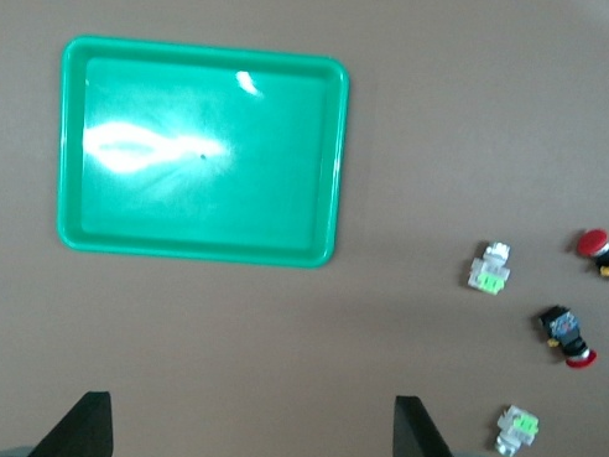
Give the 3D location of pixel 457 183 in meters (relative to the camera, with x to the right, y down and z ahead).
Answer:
(0.195, -0.057, 0.626)

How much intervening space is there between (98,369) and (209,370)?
0.474ft

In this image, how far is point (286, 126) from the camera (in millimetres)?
599

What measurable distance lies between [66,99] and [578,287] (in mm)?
695

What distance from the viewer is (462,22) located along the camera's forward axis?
606 mm

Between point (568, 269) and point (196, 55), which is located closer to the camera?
point (196, 55)

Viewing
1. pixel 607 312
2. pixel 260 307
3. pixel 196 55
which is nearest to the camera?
pixel 196 55

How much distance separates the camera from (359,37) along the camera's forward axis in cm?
59.7

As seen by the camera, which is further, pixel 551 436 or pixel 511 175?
pixel 551 436

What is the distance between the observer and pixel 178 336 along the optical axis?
0.611 meters

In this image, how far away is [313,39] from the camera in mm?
592

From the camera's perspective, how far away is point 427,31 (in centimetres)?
60.4

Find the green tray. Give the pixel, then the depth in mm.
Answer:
[203, 53], 561 mm

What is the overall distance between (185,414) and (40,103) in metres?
0.433

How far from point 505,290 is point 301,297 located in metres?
0.273

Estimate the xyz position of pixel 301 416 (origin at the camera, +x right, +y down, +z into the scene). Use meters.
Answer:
(-0.005, 0.253, 0.636)

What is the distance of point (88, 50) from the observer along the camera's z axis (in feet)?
1.821

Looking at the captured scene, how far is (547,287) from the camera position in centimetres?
65.1
